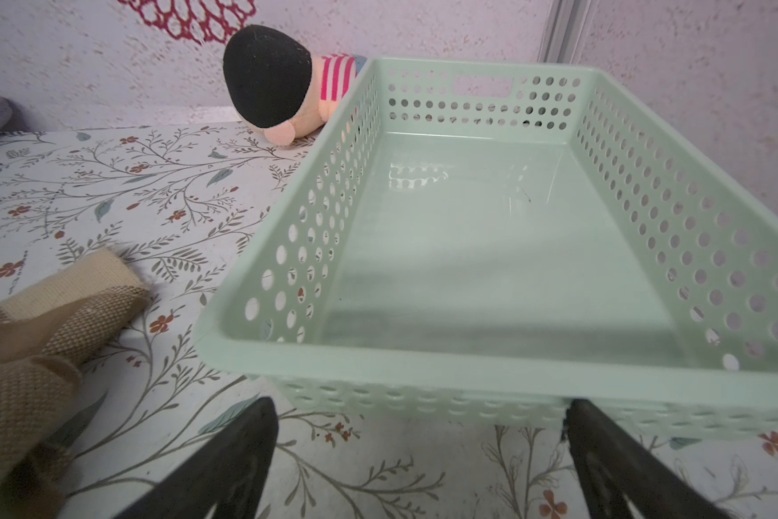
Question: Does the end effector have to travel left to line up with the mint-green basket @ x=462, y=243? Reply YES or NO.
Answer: NO.

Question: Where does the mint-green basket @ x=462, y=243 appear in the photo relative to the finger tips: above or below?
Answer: Above.

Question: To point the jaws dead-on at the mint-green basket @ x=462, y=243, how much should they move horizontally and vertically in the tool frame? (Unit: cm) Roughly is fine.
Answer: Right: 3 cm and down: 2 cm.

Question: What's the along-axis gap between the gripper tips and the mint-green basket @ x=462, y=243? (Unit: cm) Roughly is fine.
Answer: 16 cm.

